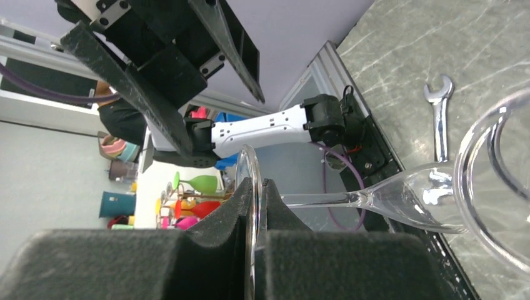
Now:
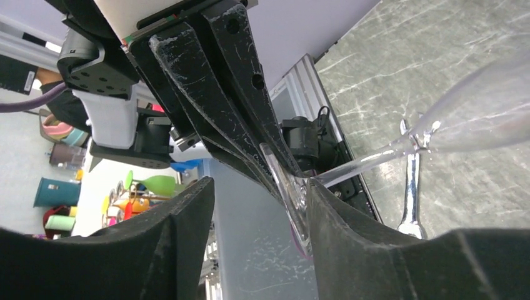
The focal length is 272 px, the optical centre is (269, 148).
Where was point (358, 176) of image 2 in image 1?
[387, 146]
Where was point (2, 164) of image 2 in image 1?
[72, 181]
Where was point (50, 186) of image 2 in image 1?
[111, 198]
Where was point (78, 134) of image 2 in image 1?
[131, 150]
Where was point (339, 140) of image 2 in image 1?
[366, 116]
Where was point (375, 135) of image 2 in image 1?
[401, 104]
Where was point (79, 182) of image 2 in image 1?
[134, 194]
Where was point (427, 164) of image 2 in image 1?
[454, 123]
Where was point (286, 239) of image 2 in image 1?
[323, 216]
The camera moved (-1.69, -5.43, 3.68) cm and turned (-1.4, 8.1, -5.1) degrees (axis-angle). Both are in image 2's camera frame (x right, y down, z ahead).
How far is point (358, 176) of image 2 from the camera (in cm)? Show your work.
Same point in image 1: (387, 146)
Lens distortion: small
With the camera's turn undone = (387, 146) rotated by (1.4, -8.1, 5.1) degrees = (344, 148)
Parallax in y = 148 − 176 = -28 px
Pixels from centre = 148 − 148 = 0 px
Depth = (focal length × move down − pixels from centre × move ahead) / parallax = (272 × (-5.43) − 0 × 3.68) / (-28) = (-1476.96 − 0) / (-28) = -1476.96 / (-28) = 52.7 cm
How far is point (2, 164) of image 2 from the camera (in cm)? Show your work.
Same point in image 1: (72, 181)
Lens distortion: small
With the camera's turn undone = (72, 181) rotated by (1.4, -8.1, 5.1) degrees = (4, 156)
Parallax in y = 156 − 164 = -8 px, too small to triangulate
Depth by eye ≈ 226.2 cm
